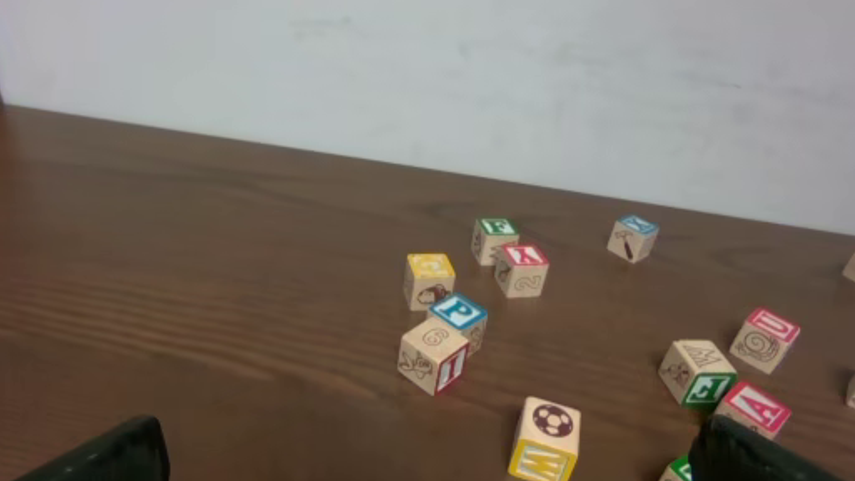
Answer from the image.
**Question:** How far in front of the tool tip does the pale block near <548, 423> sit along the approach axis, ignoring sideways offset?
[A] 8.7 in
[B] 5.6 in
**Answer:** B

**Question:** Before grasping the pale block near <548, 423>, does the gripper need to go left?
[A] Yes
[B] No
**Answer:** B

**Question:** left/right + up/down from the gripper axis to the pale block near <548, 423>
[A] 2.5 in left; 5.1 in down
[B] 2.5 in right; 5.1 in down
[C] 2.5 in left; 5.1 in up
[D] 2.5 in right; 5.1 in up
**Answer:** B

